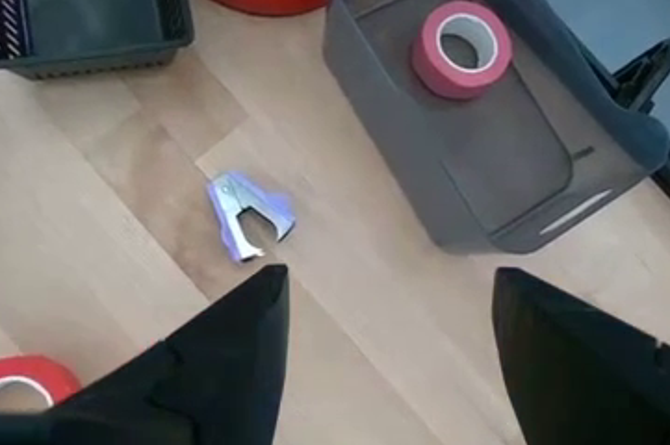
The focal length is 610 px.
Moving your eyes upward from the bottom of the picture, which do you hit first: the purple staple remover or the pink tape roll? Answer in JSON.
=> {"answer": "the purple staple remover"}
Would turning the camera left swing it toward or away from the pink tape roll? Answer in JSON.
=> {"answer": "away from"}
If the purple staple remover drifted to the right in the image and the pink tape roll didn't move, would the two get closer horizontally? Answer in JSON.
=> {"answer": "yes"}
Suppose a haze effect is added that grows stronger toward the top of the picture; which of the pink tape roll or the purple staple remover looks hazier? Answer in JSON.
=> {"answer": "the pink tape roll"}
